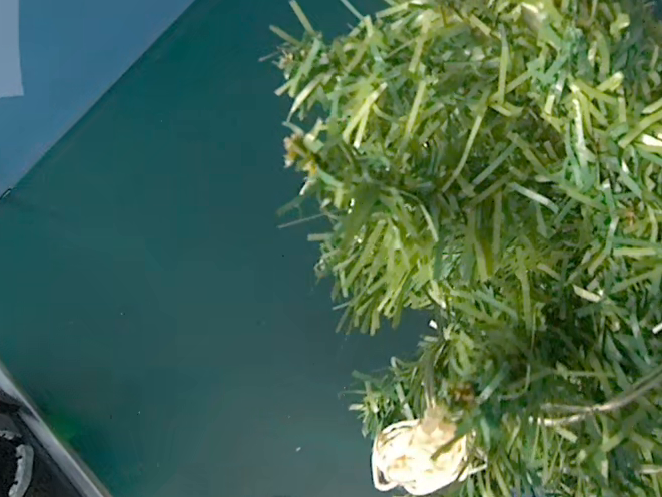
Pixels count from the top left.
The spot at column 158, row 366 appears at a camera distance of 620 millimeters.
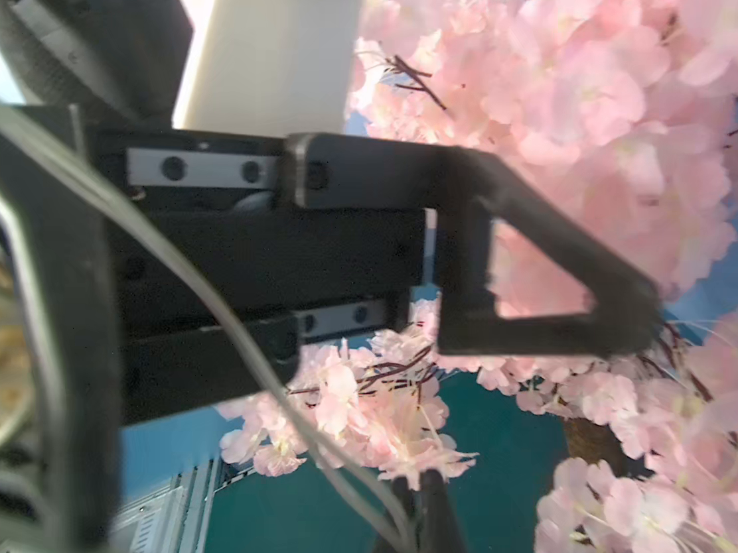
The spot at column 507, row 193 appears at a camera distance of 123 millimeters.
